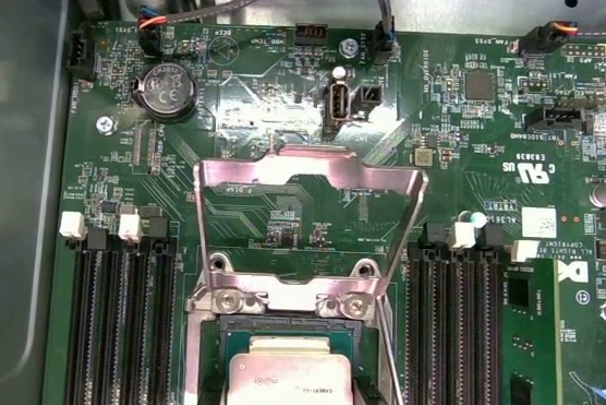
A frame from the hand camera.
The z-distance from the camera to the chip at 479,82 is 170 mm.
The chip at 479,82 is roughly 11 mm across.
The green board at 261,83 appears at a camera distance of 171 mm.
